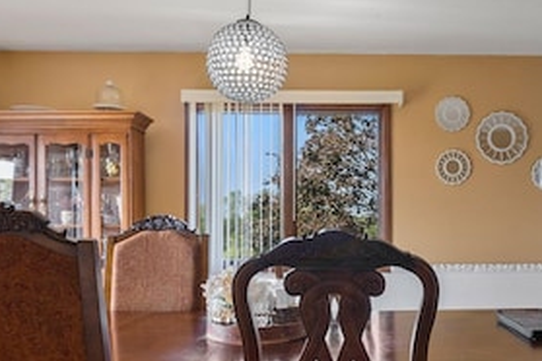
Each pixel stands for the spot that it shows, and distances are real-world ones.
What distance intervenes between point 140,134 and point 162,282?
6.19 feet

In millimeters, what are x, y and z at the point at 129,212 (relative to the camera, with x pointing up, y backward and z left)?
(-213, -4022, 882)

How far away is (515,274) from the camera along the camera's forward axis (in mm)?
4038

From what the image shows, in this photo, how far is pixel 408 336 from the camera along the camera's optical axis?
1721 mm

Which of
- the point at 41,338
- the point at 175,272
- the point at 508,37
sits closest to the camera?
the point at 41,338

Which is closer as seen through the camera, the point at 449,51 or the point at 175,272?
the point at 175,272

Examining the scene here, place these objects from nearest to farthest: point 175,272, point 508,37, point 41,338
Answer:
1. point 41,338
2. point 175,272
3. point 508,37

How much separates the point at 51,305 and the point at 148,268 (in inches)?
48.2

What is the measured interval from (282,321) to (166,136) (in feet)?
8.99

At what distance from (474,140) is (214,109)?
1.80 metres

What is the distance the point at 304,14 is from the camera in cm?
352

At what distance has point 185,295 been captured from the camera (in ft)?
8.17

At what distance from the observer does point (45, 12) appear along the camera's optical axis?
11.9 ft

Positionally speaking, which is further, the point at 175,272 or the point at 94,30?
the point at 94,30

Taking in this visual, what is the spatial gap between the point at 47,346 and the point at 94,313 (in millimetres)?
121

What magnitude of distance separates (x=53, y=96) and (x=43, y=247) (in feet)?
10.9

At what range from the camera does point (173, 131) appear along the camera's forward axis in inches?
171

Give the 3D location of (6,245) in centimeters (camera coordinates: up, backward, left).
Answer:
(-14, -131, 53)

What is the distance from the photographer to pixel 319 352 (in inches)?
50.1

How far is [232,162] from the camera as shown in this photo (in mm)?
4281

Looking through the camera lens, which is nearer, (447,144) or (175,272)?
(175,272)

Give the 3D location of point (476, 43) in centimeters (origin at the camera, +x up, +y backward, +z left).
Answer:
(89, -397, -135)

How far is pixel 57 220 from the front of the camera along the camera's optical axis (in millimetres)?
4019
